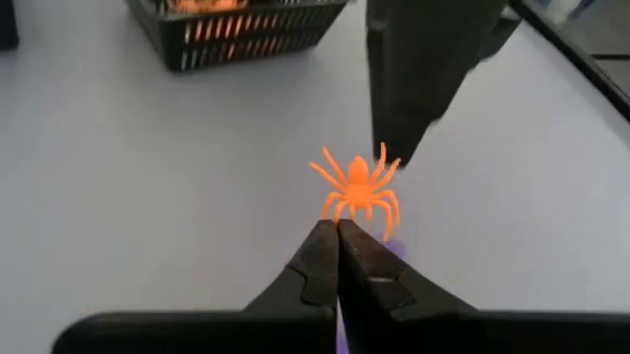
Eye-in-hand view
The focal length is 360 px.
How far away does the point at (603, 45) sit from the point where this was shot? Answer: The distance from the camera to the point at (603, 45) is 252.5cm.
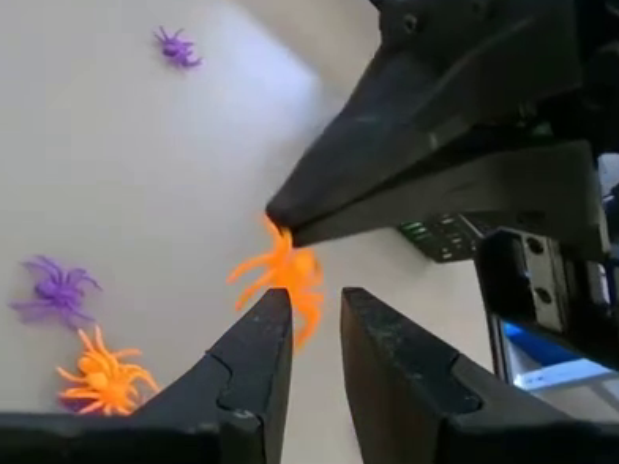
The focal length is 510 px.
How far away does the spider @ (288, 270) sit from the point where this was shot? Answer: The distance from the camera to the spider @ (288, 270) is 13.4cm.
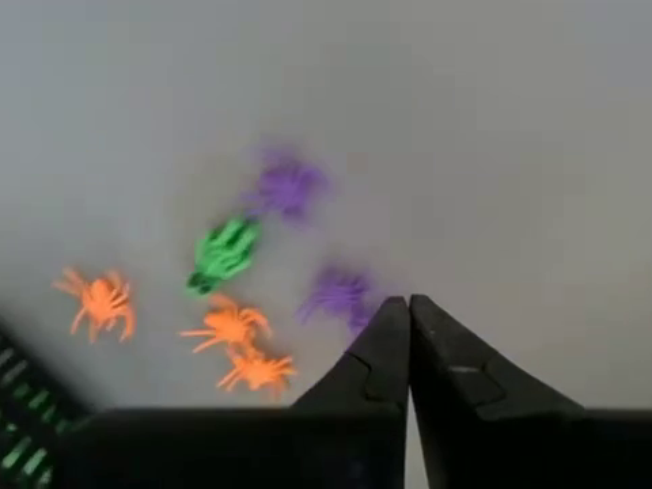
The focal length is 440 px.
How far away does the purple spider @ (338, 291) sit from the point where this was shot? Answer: The distance from the camera to the purple spider @ (338, 291) is 17.1cm.
